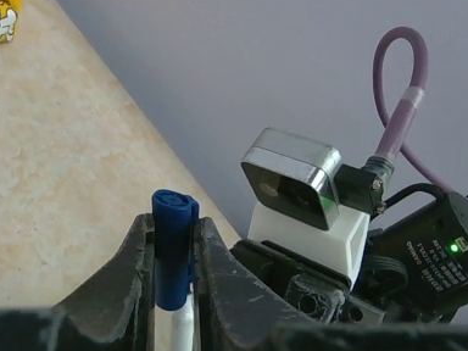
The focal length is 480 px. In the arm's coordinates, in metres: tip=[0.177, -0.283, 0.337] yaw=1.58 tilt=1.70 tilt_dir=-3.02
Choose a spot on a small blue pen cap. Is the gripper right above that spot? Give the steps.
Small blue pen cap: pixel (174, 210)
Spot straight below the gripper: (177, 228)
Gap right in the image ≈ -0.008 m
Gap up in the image ≈ -0.004 m
Image right, in the arm's axes = (cos(yaw), sin(yaw)) = (cos(1.58), sin(1.58)) = (-0.009, 1.000)
Image up, in the arm's axes = (-sin(yaw), cos(yaw)) = (-1.000, -0.009)
Move = gap right · image right + gap up · image up = -0.008 · (-0.009, 1.000) + (-0.004) · (-1.000, -0.009) = (0.004, -0.008) m
New position = tip + move = (0.177, -0.283) + (0.004, -0.008) = (0.181, -0.291) m
Length of the move = √(0.004² + (-0.008)²) = 0.009 m
Lined up (within 0.02 m)? 0.009 < 0.02, so yes
